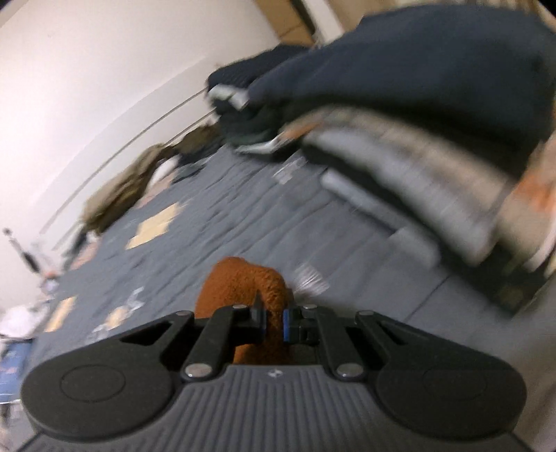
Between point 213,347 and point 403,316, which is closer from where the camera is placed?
point 213,347

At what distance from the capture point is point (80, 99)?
1.163 m

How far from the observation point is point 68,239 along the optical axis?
4.769ft

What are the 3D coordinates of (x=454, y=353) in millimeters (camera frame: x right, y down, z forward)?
(52, 35, 56)

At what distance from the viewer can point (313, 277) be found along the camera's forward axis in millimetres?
242

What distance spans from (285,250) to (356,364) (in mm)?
233

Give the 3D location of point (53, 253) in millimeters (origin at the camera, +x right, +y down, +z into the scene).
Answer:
(-1738, 161, 1461)

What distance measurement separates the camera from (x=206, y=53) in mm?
1336

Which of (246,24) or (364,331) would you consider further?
(246,24)

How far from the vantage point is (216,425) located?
0.040 metres

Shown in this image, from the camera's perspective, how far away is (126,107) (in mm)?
1299

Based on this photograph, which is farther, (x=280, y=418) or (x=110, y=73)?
(x=110, y=73)

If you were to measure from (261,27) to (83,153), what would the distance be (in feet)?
4.805

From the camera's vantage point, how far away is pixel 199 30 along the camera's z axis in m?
1.255

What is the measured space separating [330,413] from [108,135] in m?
1.792

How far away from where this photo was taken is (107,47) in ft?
3.569

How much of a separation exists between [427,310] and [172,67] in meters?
1.769
